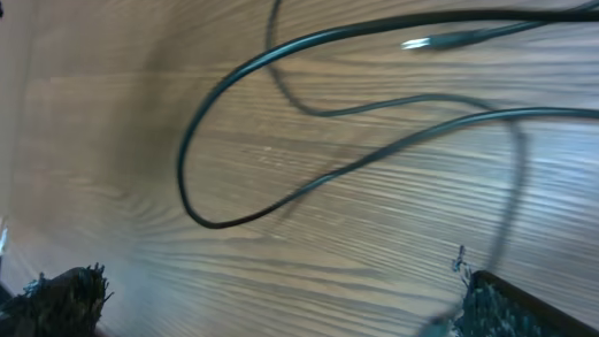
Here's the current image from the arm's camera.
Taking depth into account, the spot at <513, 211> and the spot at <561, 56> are 95 millimetres apart.
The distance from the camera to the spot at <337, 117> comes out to 306 millimetres.
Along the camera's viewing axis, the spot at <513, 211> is 230 millimetres out.
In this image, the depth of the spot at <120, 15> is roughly 535 millimetres.
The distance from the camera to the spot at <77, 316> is 84 millimetres.
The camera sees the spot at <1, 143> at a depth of 764 millimetres.
